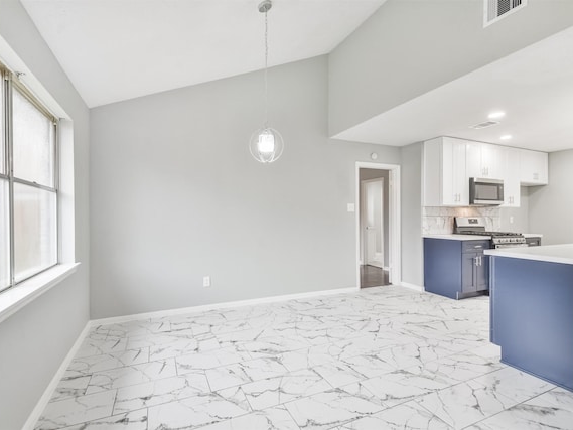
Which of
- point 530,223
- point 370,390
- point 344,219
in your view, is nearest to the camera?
point 370,390

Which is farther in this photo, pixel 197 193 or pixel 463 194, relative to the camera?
pixel 463 194

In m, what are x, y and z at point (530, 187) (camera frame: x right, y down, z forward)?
(4.68, -0.52, 6.05)

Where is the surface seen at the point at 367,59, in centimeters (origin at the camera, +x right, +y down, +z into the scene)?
(97, -188, 372)

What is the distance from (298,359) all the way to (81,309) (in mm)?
2159

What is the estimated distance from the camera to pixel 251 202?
13.3 ft

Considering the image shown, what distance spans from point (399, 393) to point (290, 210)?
265cm

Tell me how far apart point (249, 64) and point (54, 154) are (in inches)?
91.9

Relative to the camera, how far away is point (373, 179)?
23.0 feet

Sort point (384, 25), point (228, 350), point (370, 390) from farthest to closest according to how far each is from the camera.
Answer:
point (384, 25) → point (228, 350) → point (370, 390)

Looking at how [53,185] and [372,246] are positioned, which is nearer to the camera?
[53,185]

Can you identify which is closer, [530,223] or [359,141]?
[359,141]

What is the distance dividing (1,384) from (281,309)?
2833 mm

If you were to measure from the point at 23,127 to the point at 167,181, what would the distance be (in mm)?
1676

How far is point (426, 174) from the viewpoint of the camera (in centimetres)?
477

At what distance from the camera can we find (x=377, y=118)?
3.68m

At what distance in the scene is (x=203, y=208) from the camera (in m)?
3.76

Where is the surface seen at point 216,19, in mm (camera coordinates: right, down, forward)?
(-575, -1584, 2442)

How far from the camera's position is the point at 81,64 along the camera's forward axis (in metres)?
2.34

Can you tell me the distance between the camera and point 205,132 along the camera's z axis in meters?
3.76

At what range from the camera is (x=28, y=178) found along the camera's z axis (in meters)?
2.00

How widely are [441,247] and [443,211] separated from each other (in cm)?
74

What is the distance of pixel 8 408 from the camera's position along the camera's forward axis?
1.46 meters
